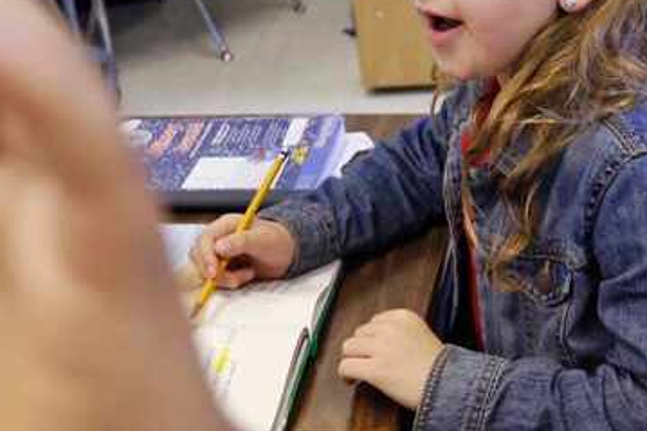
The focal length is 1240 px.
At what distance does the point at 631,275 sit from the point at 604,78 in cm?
19

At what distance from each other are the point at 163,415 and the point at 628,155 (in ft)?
2.86

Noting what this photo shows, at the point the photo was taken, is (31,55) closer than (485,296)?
Yes

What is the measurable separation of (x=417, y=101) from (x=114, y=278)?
341 cm

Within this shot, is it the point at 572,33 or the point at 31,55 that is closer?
the point at 31,55

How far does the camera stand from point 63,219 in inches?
9.9

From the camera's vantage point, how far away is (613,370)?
106 centimetres

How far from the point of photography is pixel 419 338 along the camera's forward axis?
1.06 meters

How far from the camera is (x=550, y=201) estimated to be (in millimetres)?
1125

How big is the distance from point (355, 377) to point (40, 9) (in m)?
0.80

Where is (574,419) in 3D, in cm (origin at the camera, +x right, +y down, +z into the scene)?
(22, 18, 106)

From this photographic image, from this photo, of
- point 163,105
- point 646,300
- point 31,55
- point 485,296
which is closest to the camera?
point 31,55

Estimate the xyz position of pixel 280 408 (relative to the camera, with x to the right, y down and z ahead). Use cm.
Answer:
(-3, 16, 100)

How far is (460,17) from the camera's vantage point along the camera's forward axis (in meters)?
1.22

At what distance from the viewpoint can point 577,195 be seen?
1093 millimetres

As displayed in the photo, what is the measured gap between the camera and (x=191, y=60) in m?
4.22

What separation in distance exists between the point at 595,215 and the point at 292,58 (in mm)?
3126

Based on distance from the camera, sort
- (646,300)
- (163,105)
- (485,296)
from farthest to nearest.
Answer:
(163,105) > (485,296) > (646,300)

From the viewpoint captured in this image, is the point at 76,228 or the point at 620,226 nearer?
the point at 76,228

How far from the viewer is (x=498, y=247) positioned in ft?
3.89

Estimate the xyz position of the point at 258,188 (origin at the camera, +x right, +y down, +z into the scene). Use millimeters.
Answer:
(-70, -29, 1363)

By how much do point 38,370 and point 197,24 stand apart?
4370mm

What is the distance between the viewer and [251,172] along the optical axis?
1.43 m
